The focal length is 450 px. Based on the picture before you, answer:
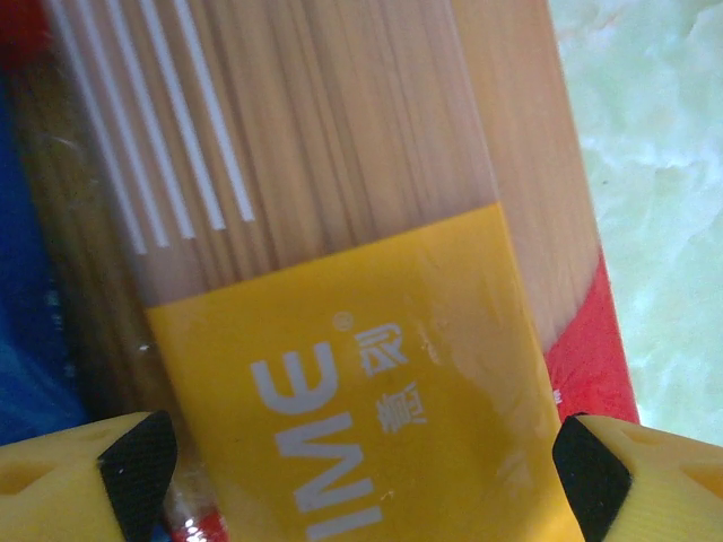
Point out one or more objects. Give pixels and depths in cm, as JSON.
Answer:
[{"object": "yellow spaghetti pack", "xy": [373, 384], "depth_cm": 8.8}]

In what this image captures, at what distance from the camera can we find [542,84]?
0.418 ft

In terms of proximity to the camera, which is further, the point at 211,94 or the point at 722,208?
the point at 722,208

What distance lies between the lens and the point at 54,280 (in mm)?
97

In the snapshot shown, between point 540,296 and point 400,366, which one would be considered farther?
point 540,296

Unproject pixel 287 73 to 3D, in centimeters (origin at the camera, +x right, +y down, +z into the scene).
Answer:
(-1.4, -3.8, 8.6)

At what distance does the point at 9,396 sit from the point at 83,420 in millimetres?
13

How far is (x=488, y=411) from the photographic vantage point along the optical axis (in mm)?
97

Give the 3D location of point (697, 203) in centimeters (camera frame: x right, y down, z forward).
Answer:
(12.8, -2.5, 16.7)

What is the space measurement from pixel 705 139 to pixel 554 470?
14.3cm

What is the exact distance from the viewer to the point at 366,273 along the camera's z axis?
0.088m

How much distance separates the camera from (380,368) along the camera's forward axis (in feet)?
0.290

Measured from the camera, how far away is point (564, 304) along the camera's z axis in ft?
0.427

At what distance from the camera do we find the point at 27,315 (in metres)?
0.086

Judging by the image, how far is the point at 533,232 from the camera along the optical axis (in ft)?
0.412

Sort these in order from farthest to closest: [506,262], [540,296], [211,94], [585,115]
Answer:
[585,115] → [540,296] → [506,262] → [211,94]

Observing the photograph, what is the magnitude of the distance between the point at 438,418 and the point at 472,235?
1.57 inches

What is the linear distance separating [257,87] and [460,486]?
9.1cm
